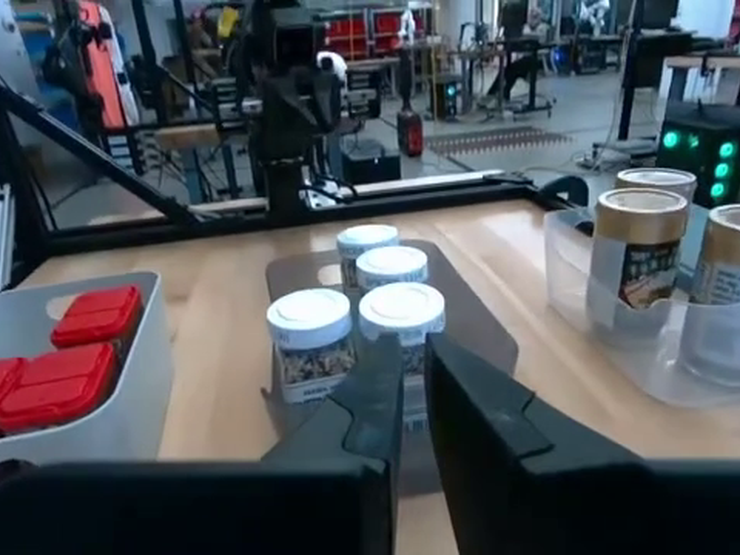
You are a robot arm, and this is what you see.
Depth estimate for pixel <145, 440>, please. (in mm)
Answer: 308 millimetres
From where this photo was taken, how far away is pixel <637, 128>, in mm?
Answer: 4044 millimetres
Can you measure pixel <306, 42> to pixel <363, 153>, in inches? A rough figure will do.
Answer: 76 inches
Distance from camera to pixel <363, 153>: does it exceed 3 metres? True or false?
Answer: False
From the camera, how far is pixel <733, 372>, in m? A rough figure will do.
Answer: 0.33 metres
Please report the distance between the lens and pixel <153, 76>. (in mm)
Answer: 2054 millimetres
